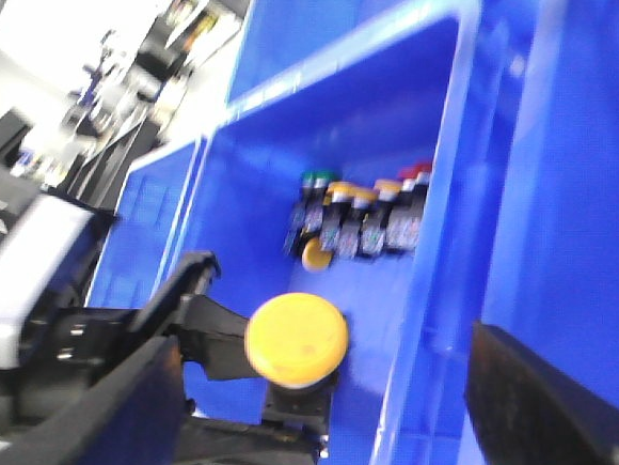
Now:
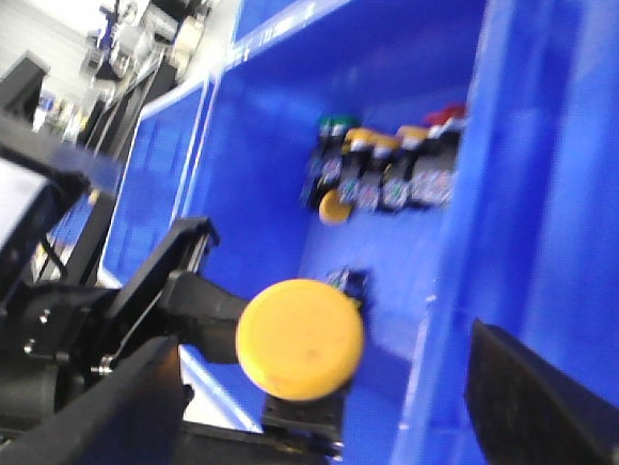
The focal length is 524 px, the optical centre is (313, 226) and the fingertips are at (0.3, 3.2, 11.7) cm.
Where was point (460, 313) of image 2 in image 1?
[427, 333]
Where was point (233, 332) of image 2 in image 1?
[237, 343]
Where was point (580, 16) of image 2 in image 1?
[521, 89]
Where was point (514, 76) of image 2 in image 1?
[471, 137]
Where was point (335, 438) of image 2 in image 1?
[323, 431]
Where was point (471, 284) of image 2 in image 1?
[435, 309]
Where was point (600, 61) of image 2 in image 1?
[535, 124]
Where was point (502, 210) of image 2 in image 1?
[460, 247]
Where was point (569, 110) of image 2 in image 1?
[512, 163]
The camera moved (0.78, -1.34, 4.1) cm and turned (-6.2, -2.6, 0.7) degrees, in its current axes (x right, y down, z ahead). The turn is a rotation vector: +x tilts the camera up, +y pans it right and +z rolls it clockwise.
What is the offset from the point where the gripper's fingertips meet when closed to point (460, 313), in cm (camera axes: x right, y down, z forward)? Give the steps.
Match in image 1: (427, 333)
Lens distortion: small
Corrected for the turn = (427, 333) rotated by (6.2, 2.6, -0.7) degrees = (451, 274)
Parallax in y = 274 - 313 = -39 px
Pixels from centre = 274 - 226 = 48 px
Depth = (focal length · move down - pixels from centre · move ahead) / parallax = (524 · (-1.34) - 48 · 4.1) / (-39) = (-702.16 - 196.8) / (-39) = -898.96 / (-39) = 23.1 cm
Right of the camera = (x - centre x) · depth / focal length = (460 - 313) · 23.1 / 524 = 6.5 cm
Down from the camera = (y - centre y) · depth / focal length = (313 - 226) · 23.1 / 524 = 3.8 cm
From the fingertips = (right, down, depth) - fingertips = (6.5, 3.8, 23.1) - (0.3, 3.2, 11.7) = (6.2, 0.6, 11.4) cm
Between the fingers? no
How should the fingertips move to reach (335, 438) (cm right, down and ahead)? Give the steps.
Match in image 1: (323, 431)
Lens distortion: small
Corrected for the turn = (323, 431) rotated by (6.2, 2.6, -0.7) degrees = (348, 368)
Parallax in y = 368 - 438 = -70 px
Pixels from centre = 368 - 226 = 142 px
Depth = (focal length · move down - pixels from centre · move ahead) / parallax = (524 · (-1.34) - 142 · 4.1) / (-70) = (-702.16 - 582.2) / (-70) = -1284.36 / (-70) = 18.3 cm
Right of the camera = (x - centre x) · depth / focal length = (335 - 313) · 18.3 / 524 = 0.8 cm
Down from the camera = (y - centre y) · depth / focal length = (438 - 226) · 18.3 / 524 = 7.4 cm
From the fingertips = (right, down, depth) - fingertips = (0.8, 7.4, 18.3) - (0.3, 3.2, 11.7) = (0.5, 4.2, 6.6) cm
Between the fingers? no
